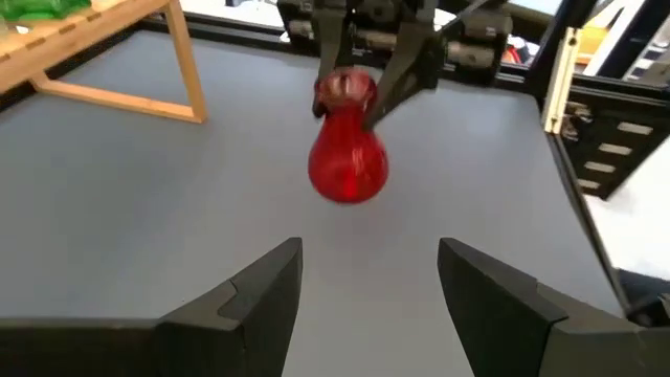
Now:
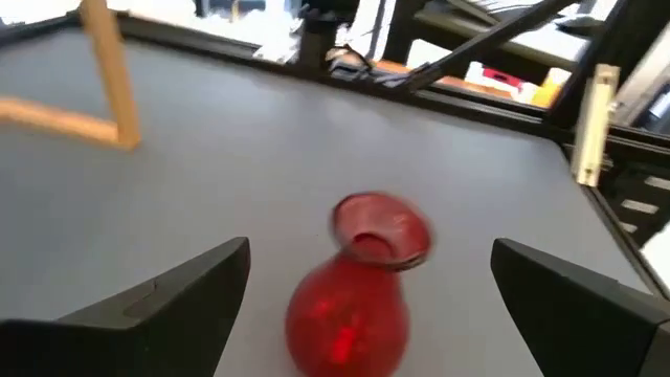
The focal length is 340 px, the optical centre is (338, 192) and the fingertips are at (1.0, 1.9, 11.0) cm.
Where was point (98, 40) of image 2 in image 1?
[177, 41]
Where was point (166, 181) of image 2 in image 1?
[229, 146]
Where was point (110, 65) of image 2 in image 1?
[184, 61]
